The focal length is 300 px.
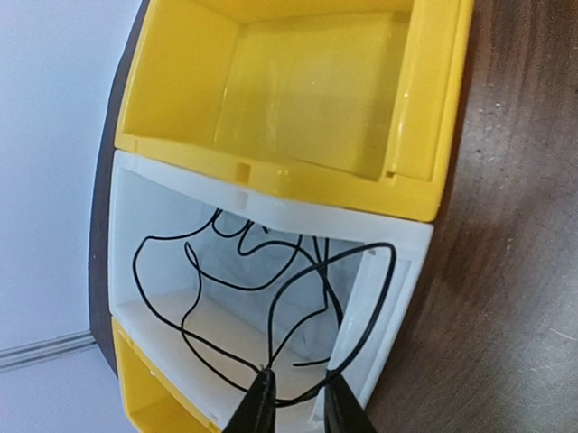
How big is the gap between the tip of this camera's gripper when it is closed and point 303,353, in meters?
0.099

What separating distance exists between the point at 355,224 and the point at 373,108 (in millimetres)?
80

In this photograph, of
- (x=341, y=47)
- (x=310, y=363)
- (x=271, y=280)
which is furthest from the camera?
(x=271, y=280)

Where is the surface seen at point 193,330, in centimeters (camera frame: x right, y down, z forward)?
(-7.0, 7.2, 19.1)

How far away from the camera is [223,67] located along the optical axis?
202 mm

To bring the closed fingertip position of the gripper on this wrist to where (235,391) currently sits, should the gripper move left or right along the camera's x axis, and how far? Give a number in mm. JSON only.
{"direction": "left", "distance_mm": 34}

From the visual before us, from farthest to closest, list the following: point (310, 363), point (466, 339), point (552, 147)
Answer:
point (310, 363)
point (466, 339)
point (552, 147)

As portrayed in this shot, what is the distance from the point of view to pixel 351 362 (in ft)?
0.403

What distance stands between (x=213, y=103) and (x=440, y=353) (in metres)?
0.220

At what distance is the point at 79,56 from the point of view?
12.39 inches

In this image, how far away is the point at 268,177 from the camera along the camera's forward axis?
9.5cm

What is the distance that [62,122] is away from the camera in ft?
1.123

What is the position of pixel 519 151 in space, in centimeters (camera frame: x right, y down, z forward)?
(10.4, -3.4, 11.2)

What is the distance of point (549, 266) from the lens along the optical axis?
107 millimetres

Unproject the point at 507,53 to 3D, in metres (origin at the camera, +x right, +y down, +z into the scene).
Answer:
(0.104, -0.085, 0.109)

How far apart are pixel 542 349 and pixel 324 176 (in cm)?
13.7

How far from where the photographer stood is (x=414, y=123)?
0.333 ft

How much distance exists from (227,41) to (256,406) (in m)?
0.228

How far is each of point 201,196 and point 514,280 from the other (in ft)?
0.479

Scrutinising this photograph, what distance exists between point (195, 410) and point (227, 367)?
1.30 inches

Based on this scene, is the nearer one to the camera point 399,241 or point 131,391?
point 399,241

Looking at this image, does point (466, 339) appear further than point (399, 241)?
Yes

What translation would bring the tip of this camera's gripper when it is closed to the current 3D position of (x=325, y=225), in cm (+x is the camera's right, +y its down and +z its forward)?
(0.8, -5.3, 0.7)

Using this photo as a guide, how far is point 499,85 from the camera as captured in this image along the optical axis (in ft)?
0.373

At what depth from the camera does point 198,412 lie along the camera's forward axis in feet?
0.451

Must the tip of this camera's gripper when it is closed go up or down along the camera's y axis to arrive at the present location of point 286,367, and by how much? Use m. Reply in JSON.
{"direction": "down", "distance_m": 0.037}

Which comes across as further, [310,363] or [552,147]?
[310,363]
